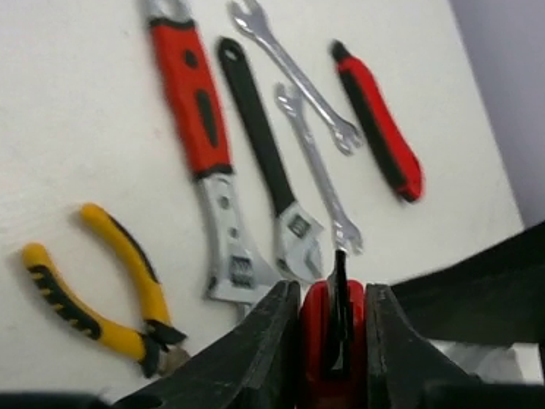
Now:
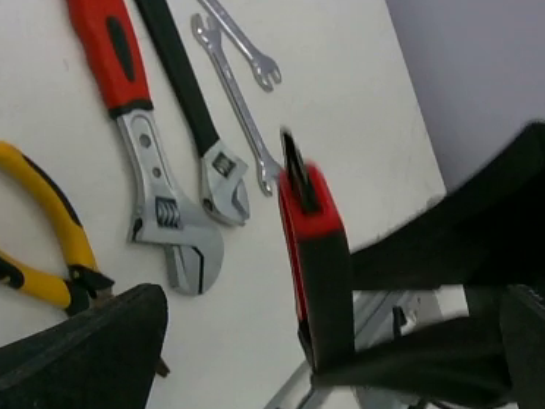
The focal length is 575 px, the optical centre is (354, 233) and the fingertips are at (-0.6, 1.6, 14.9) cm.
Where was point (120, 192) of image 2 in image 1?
[198, 251]
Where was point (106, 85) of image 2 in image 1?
[191, 151]
